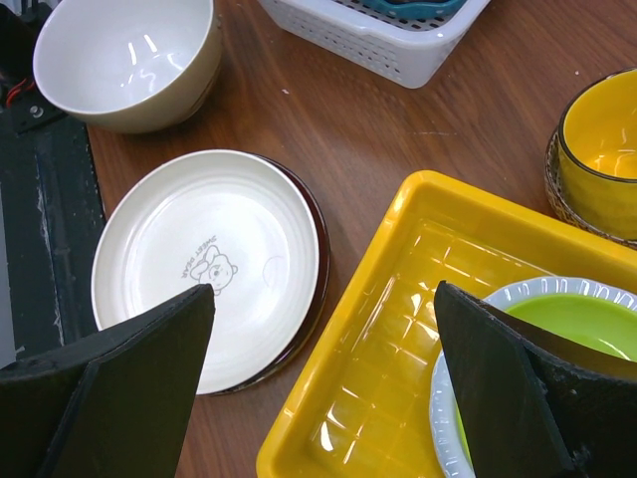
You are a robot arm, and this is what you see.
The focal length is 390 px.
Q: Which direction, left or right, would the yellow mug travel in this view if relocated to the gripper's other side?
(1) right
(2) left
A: (2)
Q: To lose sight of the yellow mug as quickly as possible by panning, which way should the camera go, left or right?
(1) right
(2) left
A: (2)
